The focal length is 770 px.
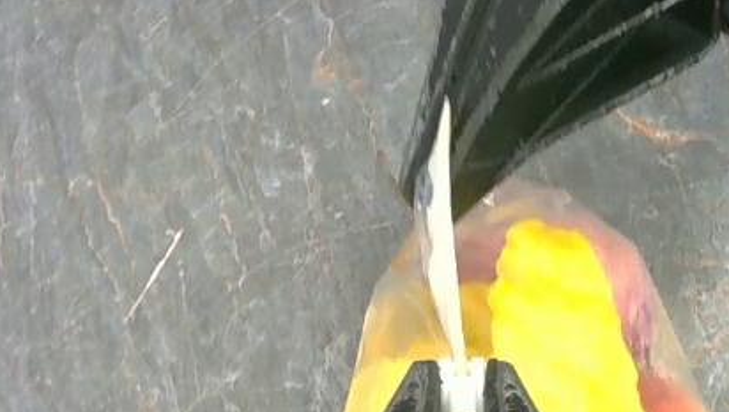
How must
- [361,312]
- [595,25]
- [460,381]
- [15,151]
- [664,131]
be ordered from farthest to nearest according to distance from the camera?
[15,151] → [361,312] → [664,131] → [595,25] → [460,381]

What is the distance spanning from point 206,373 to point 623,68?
1.169 ft

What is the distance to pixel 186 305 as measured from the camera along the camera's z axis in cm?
48.5

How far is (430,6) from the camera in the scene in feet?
1.513

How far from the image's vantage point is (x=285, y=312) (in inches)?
17.85

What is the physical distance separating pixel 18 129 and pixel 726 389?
1.648ft

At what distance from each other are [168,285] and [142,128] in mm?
111

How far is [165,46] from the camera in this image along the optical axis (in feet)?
1.790

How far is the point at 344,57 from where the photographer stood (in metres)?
0.479

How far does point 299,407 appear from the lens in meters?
0.434

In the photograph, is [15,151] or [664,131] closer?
[664,131]

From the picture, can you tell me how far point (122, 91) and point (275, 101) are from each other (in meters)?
0.122

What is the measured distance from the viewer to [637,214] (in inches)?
14.83

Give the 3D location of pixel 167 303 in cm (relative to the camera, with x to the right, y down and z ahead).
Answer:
(-12.0, 6.2, 49.3)

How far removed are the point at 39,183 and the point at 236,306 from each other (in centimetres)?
19.0

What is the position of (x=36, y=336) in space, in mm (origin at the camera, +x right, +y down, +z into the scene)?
(-214, 88, 533)

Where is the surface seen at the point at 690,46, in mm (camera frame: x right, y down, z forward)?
(75, -37, 171)

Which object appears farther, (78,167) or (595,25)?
(78,167)

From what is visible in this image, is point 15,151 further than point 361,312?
Yes

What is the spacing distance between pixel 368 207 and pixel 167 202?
0.143 meters

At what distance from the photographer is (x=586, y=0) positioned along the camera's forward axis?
0.506 ft

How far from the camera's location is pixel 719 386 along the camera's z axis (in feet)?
1.110

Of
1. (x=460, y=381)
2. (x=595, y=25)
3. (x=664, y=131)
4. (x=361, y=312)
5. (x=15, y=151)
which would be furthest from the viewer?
(x=15, y=151)
